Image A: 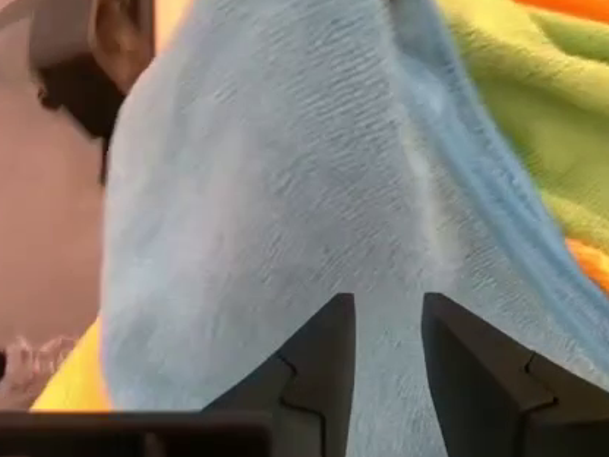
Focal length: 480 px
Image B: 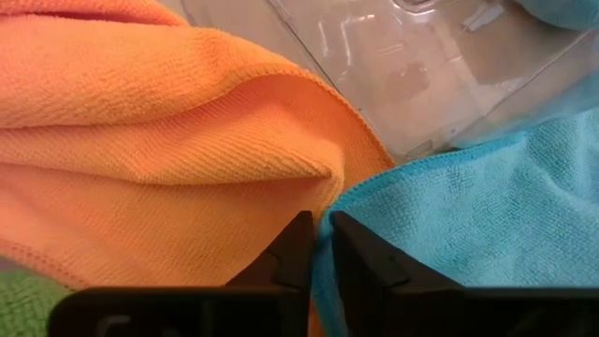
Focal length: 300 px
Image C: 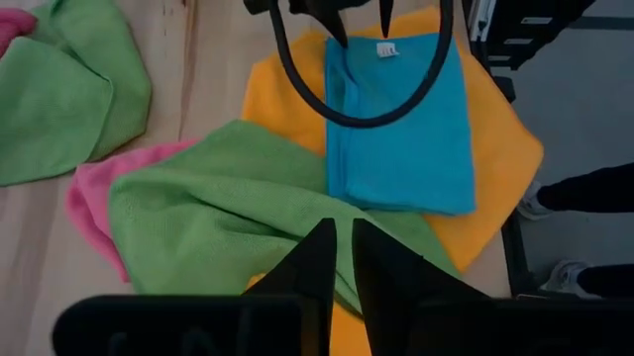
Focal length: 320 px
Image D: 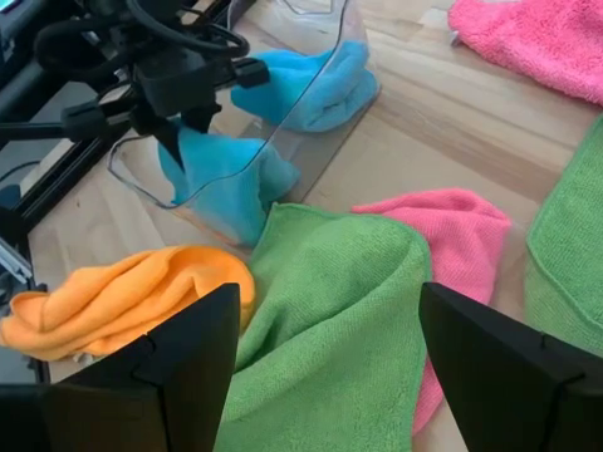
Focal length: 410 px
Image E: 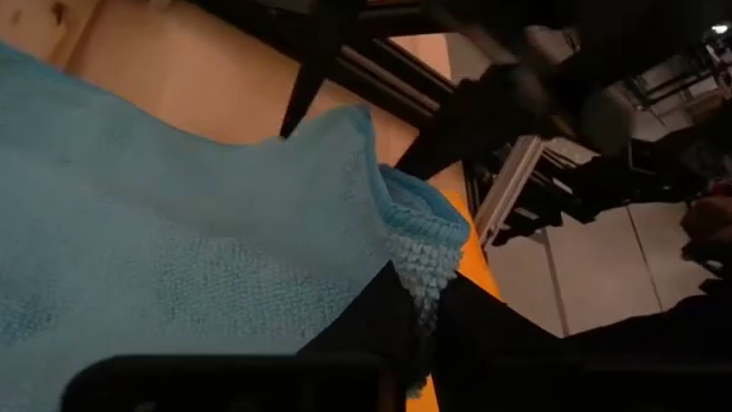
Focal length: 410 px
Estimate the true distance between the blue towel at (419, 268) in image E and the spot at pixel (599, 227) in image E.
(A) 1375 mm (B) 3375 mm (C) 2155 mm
B
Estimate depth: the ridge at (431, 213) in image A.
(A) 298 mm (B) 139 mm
B
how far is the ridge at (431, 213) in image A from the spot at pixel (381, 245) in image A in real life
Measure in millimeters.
18 mm
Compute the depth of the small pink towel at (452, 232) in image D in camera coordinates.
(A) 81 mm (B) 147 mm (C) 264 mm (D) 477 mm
C
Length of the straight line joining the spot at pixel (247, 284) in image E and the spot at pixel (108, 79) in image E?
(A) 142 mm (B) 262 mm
A
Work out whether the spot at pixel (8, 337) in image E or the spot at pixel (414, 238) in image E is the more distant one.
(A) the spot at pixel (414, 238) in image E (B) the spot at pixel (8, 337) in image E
B
